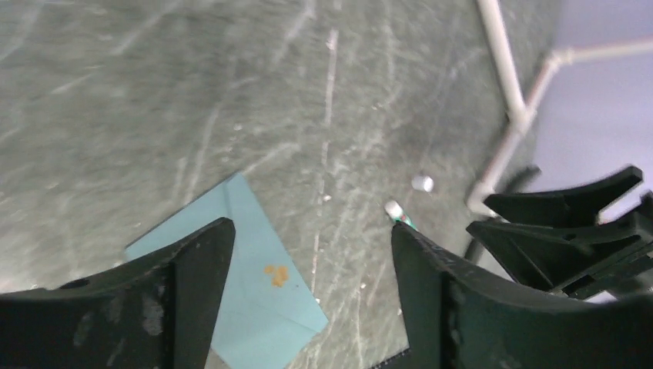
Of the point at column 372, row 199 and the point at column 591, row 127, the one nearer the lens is the point at column 372, row 199.
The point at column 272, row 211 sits 0.329 meters from the camera.
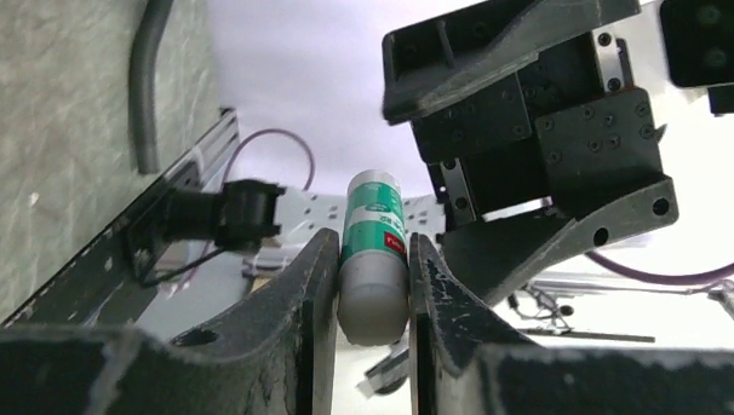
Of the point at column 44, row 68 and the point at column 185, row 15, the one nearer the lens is the point at column 44, row 68.
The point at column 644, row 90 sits 0.214 meters from the camera.
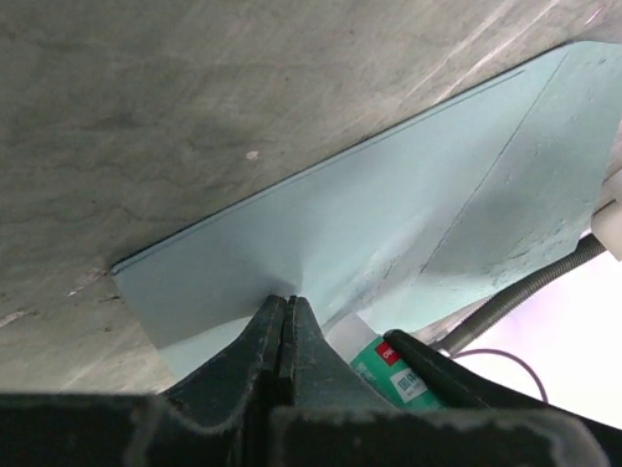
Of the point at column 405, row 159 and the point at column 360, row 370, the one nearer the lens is the point at column 405, row 159.
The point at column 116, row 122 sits 0.062 meters from the camera.
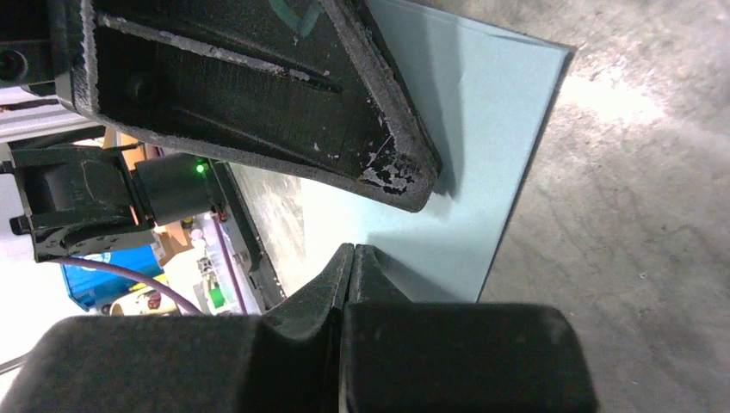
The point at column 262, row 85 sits 0.088 meters from the camera.
